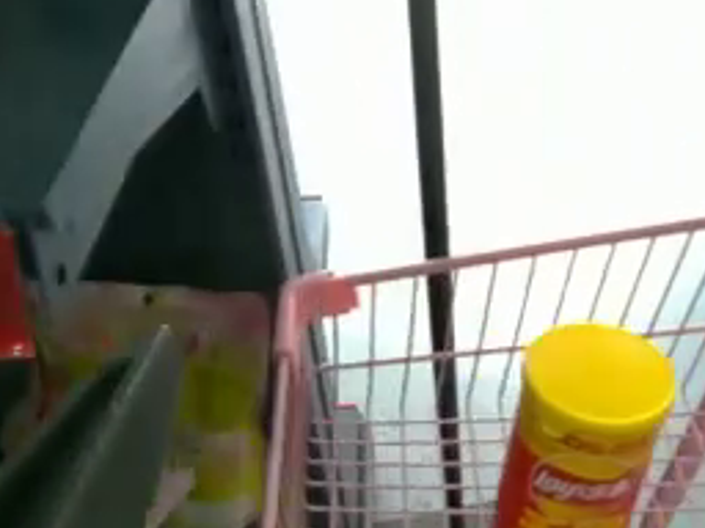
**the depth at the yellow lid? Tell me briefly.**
About 16.1 inches.

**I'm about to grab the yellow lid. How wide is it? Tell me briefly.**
The yellow lid: about 2.7 inches.

